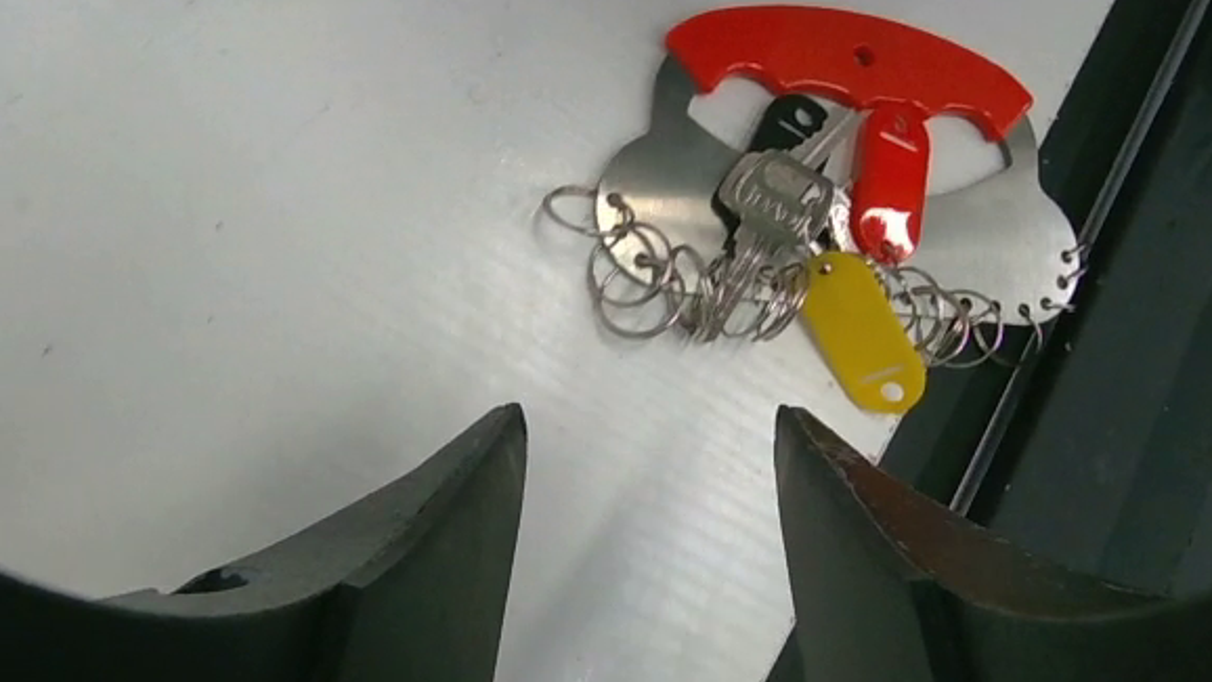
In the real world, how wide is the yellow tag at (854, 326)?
About 0.022 m
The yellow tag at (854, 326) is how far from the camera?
About 0.217 m
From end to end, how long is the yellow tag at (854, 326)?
About 0.048 m
